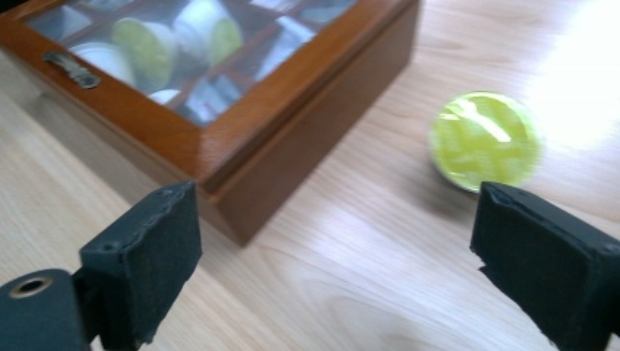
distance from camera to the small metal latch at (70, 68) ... 18.5 centimeters
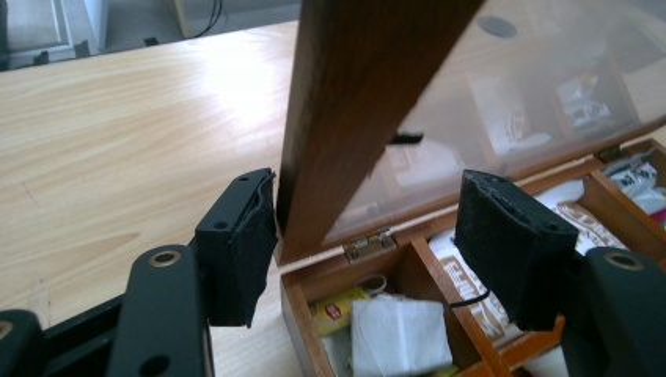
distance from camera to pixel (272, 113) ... 27.7 centimeters
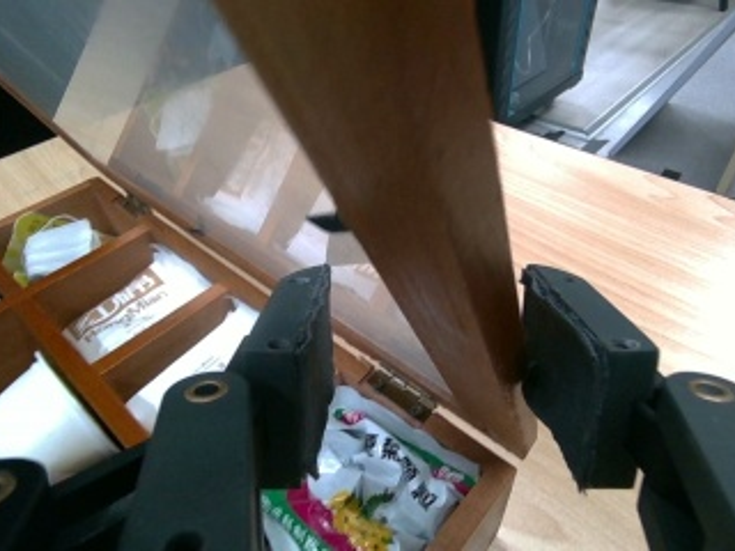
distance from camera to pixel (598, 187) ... 32.5 centimeters
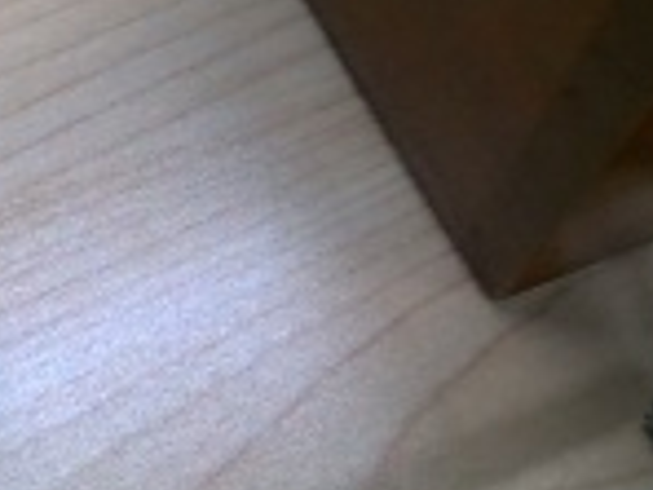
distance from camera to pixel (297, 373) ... 10.2 centimeters
